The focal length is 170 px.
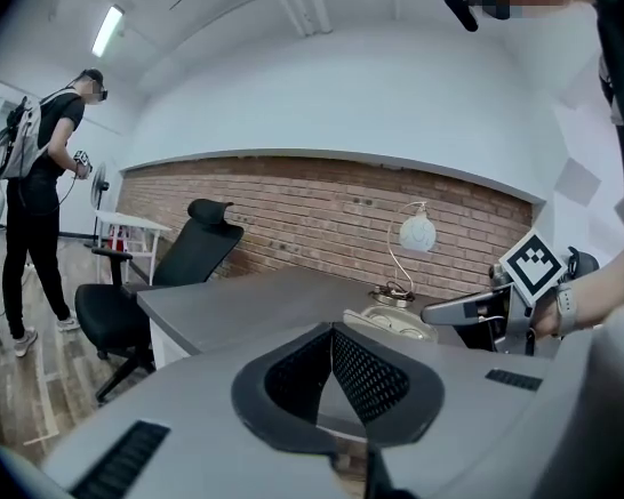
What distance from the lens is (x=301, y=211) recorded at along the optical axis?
1.06 meters

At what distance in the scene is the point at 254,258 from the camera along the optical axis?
117.1cm

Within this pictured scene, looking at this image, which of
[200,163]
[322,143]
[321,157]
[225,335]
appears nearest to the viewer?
[225,335]

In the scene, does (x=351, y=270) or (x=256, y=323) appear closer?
(x=256, y=323)

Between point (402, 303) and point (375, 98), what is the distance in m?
1.14

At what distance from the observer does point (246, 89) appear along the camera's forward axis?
3.662 ft

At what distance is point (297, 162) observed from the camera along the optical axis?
1.08m

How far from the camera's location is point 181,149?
1363 mm

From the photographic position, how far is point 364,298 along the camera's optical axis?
0.63 m

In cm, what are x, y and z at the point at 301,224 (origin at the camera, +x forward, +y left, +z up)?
(106.4, 6.9, 15.6)

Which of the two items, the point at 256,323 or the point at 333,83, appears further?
the point at 333,83

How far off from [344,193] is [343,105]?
1.857 feet

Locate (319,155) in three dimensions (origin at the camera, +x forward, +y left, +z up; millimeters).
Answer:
(955, -37, 567)

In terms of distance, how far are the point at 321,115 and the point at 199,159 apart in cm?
129.6

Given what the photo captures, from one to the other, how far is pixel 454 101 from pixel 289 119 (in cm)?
106.4

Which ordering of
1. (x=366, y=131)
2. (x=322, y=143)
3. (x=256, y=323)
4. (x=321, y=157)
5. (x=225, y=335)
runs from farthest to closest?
(x=321, y=157) → (x=322, y=143) → (x=366, y=131) → (x=256, y=323) → (x=225, y=335)

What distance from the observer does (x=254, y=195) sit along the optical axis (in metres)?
1.19

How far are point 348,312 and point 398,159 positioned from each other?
2.732 feet

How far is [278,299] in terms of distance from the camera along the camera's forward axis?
475 millimetres

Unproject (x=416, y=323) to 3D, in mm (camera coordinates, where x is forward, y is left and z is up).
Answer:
(296, -204, -153)

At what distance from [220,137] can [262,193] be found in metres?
0.65

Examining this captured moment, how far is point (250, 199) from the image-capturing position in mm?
1195

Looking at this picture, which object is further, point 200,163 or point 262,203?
point 200,163
